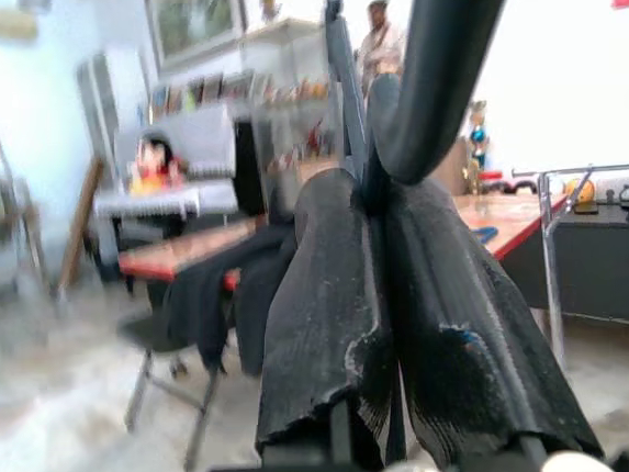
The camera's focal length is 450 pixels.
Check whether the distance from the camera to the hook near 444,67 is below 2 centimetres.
no
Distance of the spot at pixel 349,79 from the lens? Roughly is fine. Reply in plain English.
The distance between the lens and the spot at pixel 349,79 is 10 centimetres.
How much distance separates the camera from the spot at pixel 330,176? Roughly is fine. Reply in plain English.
The distance from the camera to the spot at pixel 330,176 is 9 centimetres.
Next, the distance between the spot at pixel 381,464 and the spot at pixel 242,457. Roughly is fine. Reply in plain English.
Straight-line distance, the spot at pixel 381,464 to the spot at pixel 242,457: 136 centimetres.
